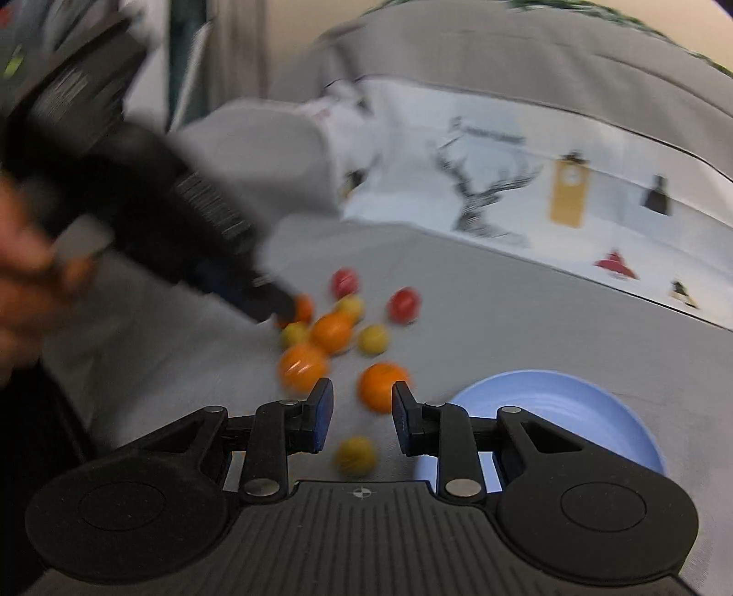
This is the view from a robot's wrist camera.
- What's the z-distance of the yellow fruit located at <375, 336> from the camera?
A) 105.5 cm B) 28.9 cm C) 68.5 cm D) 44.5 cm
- B
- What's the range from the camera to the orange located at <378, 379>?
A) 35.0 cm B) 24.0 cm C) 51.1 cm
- B
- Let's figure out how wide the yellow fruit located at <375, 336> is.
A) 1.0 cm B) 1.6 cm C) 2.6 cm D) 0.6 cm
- C
